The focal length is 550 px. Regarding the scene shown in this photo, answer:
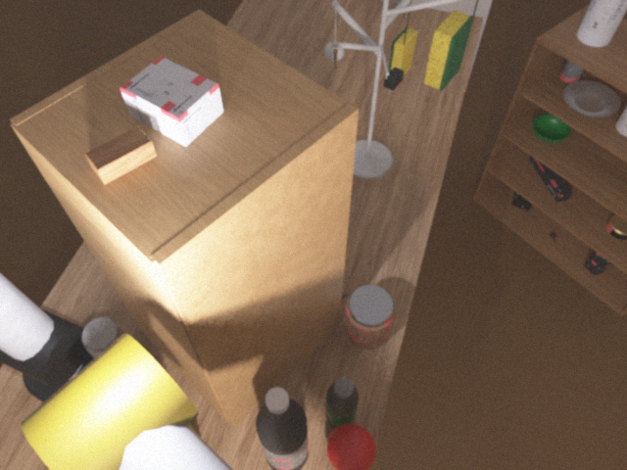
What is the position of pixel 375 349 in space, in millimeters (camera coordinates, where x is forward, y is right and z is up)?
(1062, 120, -221)

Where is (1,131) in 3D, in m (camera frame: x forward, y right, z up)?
(2.348, -1.373, 0.454)

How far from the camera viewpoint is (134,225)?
525 millimetres

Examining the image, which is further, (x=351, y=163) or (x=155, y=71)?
(x=351, y=163)

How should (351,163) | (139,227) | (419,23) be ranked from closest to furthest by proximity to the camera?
(139,227) < (351,163) < (419,23)

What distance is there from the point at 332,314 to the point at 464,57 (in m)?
0.919

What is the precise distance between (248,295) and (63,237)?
1607 millimetres

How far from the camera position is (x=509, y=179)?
1944 millimetres

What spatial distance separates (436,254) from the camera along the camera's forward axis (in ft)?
6.545

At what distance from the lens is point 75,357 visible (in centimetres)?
94.4

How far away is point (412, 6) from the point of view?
0.968 m

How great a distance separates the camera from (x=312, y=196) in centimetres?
65.5

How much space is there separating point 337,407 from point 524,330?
1.153m

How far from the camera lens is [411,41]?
1187 mm

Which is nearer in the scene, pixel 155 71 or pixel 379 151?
pixel 155 71

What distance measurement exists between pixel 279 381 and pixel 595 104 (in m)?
1.265

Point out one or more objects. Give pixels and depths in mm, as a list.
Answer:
- sponge (402,51): 1171 mm
- bottle (282,431): 758 mm
- box (172,100): 563 mm

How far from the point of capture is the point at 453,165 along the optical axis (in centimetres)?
222.8
